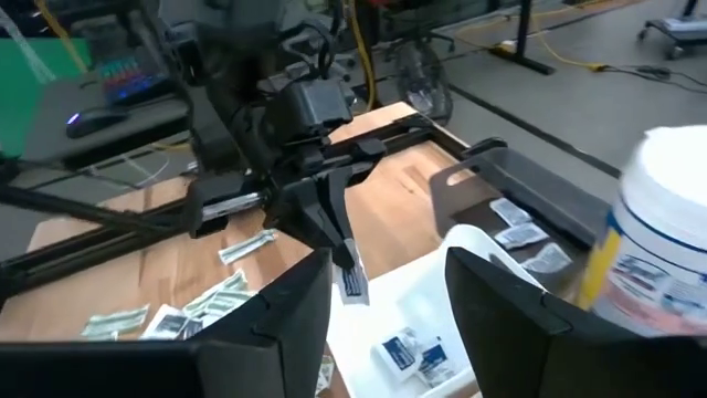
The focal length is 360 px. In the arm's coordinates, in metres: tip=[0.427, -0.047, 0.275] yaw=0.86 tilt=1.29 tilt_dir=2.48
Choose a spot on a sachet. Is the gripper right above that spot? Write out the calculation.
Sachet: pixel (352, 280)
Where the gripper would land: below the picture
Offset right in the picture ≈ -0.040 m
Offset up in the picture ≈ 0.106 m
Picture right, in the arm's axes = (cos(yaw), sin(yaw)) = (cos(0.86), sin(0.86)) = (0.652, 0.758)
Picture up, in the arm's axes = (-sin(yaw), cos(yaw)) = (-0.758, 0.652)
Move = offset right × picture right + offset up × picture up = -0.040 × (0.652, 0.758) + 0.106 × (-0.758, 0.652) = (-0.106, 0.039) m
New position = tip + move = (0.427, -0.047) + (-0.106, 0.039) = (0.321, -0.008) m
Distance to move = √((-0.106)² + 0.039²) = 0.113 m
Lined up (within 0.02 m)? 0.113 ≥ 0.02, so no
